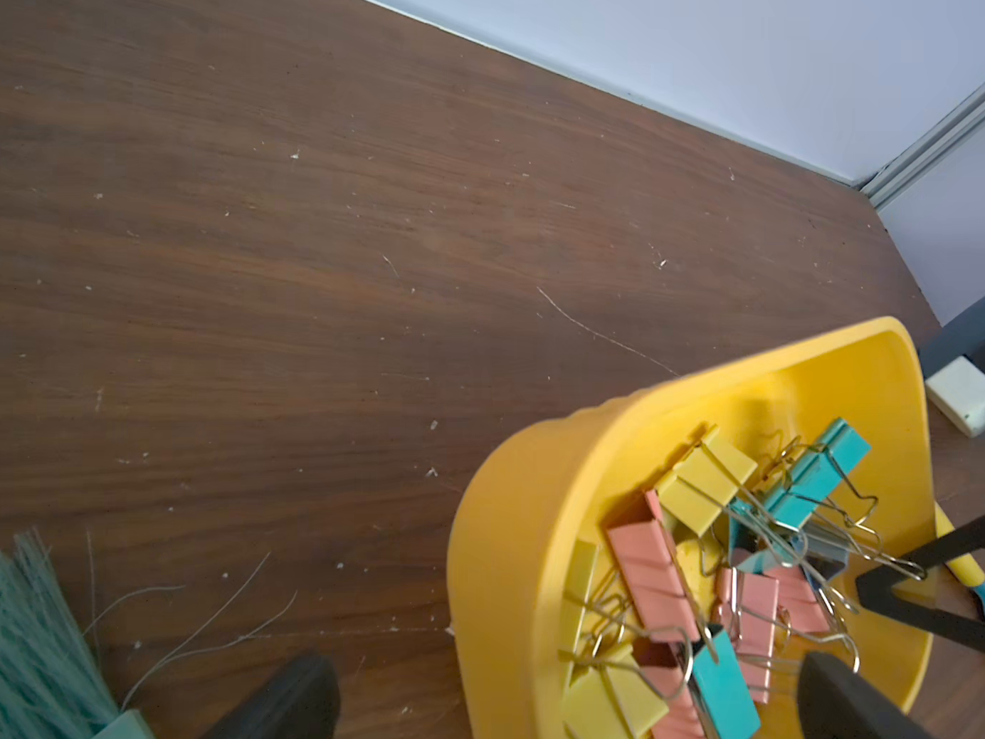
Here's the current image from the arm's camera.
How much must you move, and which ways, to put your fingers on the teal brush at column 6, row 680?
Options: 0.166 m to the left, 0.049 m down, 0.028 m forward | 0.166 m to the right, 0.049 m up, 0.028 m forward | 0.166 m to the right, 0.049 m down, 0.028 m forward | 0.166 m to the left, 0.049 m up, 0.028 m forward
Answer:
0.166 m to the left, 0.049 m down, 0.028 m forward
